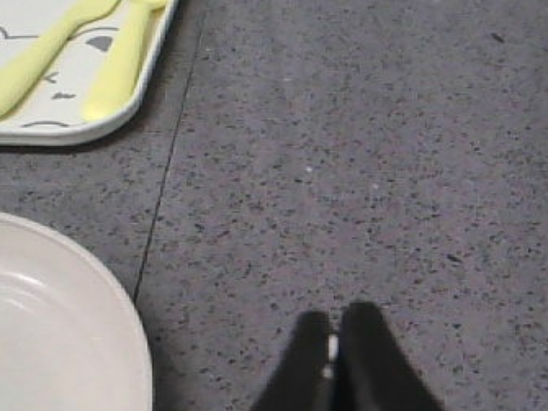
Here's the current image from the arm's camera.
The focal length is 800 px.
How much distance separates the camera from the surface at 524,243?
326 millimeters
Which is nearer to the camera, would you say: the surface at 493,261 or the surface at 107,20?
the surface at 493,261
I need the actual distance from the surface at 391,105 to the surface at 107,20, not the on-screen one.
174 millimeters
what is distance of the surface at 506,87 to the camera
408 millimeters
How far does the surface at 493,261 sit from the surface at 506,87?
126 millimeters
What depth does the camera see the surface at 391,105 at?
399 millimeters
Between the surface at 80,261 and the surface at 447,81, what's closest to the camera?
the surface at 80,261
